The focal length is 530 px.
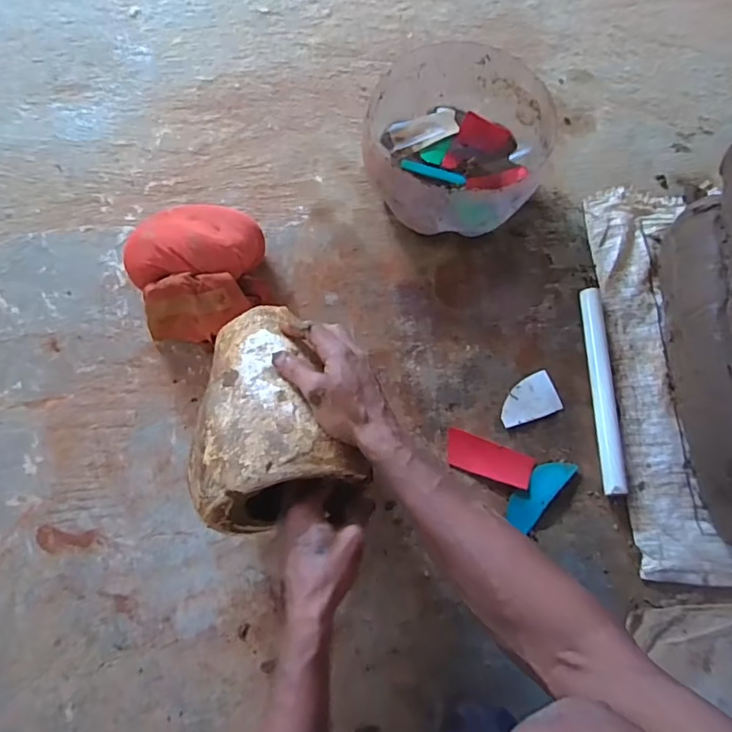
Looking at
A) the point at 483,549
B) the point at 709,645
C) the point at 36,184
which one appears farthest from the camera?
the point at 36,184

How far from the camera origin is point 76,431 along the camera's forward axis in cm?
66.8

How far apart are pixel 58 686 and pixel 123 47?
2.972 feet

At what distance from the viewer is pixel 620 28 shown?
880 millimetres

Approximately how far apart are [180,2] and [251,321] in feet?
2.12

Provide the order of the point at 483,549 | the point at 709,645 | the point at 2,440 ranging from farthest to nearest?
the point at 2,440
the point at 709,645
the point at 483,549

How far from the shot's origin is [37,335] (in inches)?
27.73

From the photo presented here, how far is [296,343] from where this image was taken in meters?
0.56

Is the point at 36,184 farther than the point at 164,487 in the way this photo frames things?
Yes

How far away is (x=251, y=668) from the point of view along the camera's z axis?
584 millimetres

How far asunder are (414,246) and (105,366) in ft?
1.47

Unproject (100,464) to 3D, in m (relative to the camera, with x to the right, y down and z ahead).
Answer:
(-0.330, 0.122, 0.655)

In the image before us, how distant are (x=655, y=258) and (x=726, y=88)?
13.68 inches

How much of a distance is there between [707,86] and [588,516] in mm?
707

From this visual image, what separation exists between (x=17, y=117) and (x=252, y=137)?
0.36 meters

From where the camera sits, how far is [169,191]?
768 mm

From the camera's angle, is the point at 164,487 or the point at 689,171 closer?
the point at 164,487

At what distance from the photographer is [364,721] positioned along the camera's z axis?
0.58 meters

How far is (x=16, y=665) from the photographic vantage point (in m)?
0.58

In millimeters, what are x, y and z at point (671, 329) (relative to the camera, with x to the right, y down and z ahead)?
(392, -46, 677)

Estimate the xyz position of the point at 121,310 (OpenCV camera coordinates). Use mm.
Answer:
(-329, -75, 712)

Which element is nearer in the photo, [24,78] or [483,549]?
[483,549]

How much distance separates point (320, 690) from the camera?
16.49 inches
